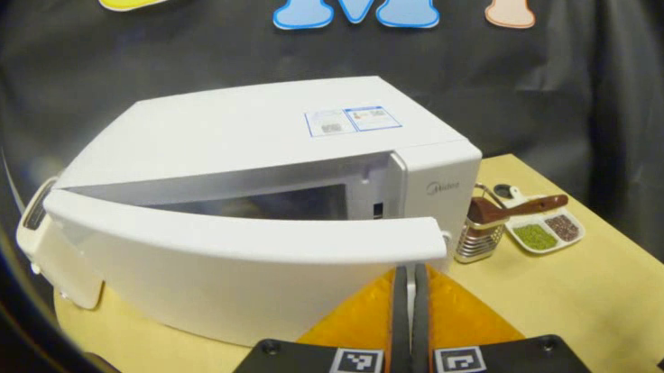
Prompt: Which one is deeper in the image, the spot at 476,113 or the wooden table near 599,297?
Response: I think the spot at 476,113.

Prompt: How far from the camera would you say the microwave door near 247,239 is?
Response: 15.2 cm or so.

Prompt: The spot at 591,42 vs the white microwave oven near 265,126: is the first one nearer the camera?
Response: No

